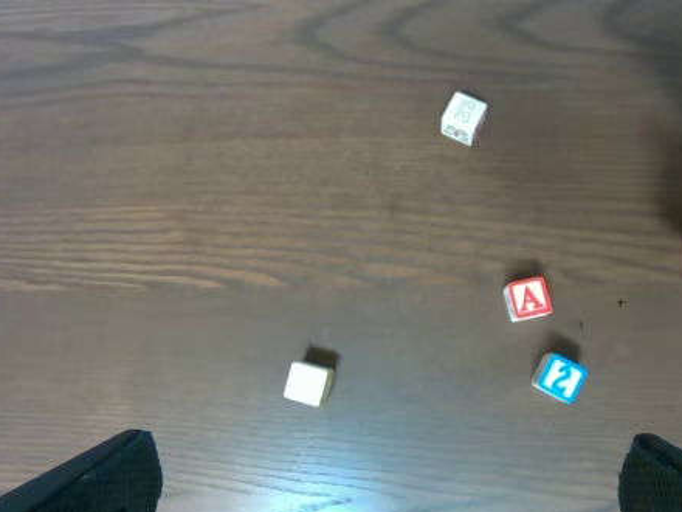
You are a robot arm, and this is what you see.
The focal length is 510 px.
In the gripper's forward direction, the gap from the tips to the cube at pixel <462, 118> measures 38.2 centimeters.
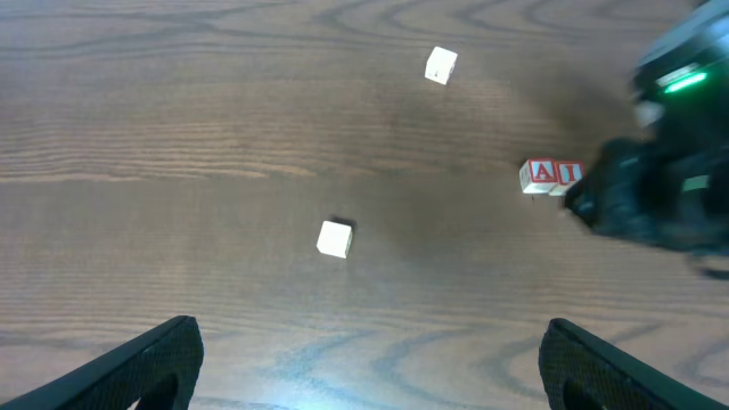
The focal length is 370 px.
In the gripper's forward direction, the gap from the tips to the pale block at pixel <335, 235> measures 27.2 centimeters.
